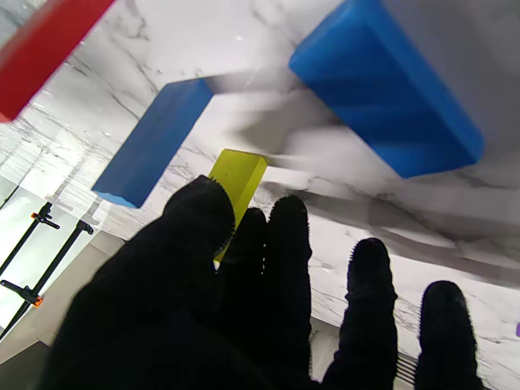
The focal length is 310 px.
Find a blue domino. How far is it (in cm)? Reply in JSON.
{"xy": [358, 61], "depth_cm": 6.0}
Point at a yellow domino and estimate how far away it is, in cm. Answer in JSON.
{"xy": [239, 169], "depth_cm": 12.3}
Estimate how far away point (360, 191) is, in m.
0.113
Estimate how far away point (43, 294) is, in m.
0.877
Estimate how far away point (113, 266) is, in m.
0.069
